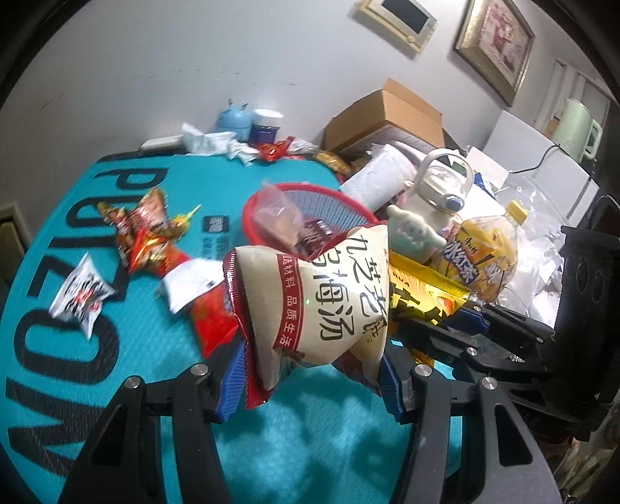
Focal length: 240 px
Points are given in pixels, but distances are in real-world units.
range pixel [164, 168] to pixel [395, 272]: 45.9 cm
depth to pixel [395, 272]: 14.6 cm
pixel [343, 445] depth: 16.5 cm
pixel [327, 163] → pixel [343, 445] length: 53.2 cm
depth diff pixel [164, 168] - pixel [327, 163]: -14.0 cm
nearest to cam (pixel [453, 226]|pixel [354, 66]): pixel [453, 226]
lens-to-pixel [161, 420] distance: 13.8 cm
